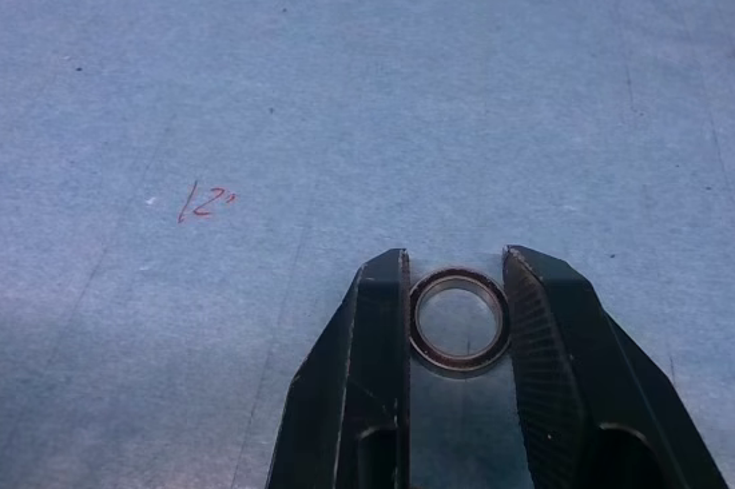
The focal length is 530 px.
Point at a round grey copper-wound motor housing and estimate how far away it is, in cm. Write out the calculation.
Pixel: (452, 278)
Edges: (460, 267), (460, 377)
Apparent size = 377 - 267 = 110 px
Physical size ≈ 2.2 cm
Depth = focal length * physical size / apparent size = 530 * 2.2 / 110 = 10.6 cm
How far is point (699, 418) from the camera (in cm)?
9.3
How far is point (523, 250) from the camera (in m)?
0.097
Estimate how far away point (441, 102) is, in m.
0.134
